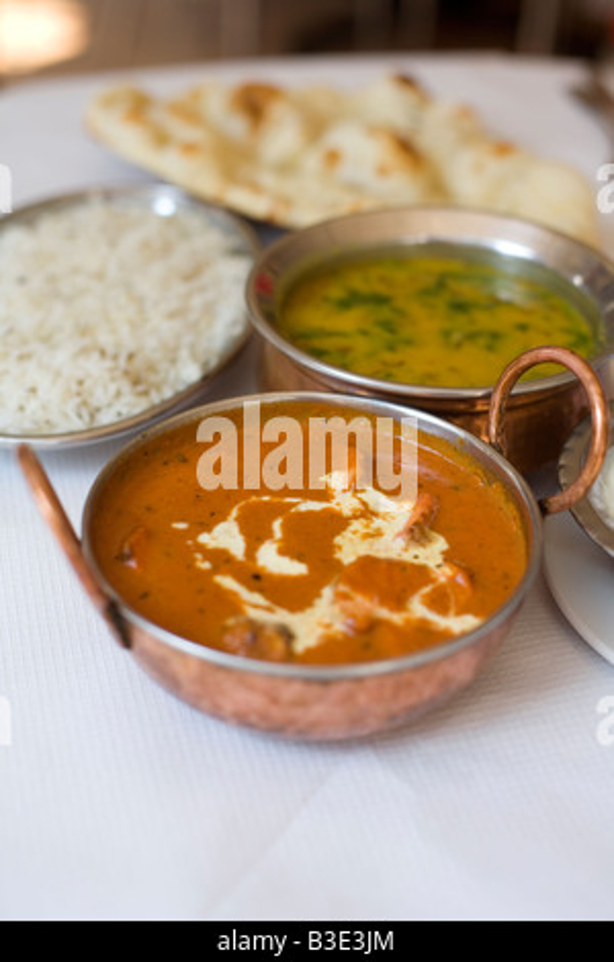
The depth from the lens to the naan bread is 74.4 centimeters.
